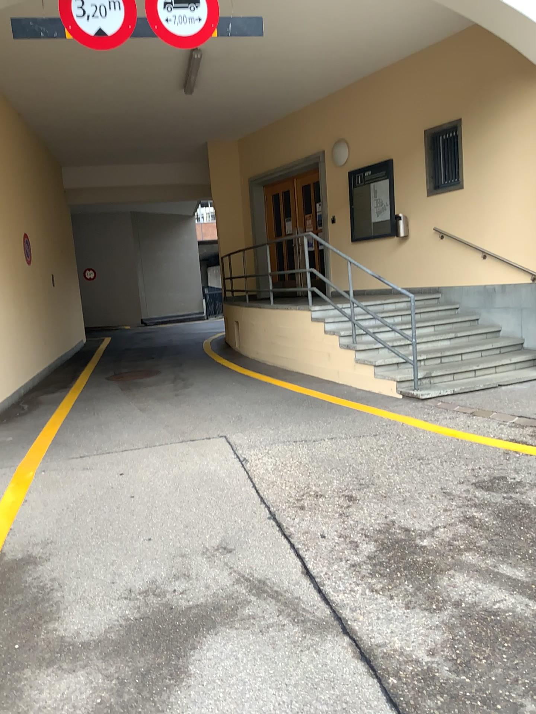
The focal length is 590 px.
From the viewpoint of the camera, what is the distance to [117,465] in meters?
4.72

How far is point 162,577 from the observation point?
9.99ft

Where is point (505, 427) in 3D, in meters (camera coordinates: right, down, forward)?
(2.00, 0.65, 4.97)

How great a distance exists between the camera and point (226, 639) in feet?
8.29

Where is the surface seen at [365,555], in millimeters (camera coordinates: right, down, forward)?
(517, 1077, 3104)

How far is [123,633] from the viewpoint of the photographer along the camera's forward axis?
2623 millimetres

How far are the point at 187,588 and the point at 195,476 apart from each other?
1.49 metres

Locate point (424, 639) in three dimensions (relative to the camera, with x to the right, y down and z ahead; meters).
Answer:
(0.64, 1.19, 2.43)

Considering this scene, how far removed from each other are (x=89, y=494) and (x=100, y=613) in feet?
4.94

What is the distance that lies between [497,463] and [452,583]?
1.70m

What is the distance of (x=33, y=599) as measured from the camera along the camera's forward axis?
2.94 metres

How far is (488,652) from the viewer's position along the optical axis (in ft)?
7.59

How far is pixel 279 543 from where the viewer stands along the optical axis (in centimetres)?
330

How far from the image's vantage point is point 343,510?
144 inches

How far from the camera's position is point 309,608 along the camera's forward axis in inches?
106
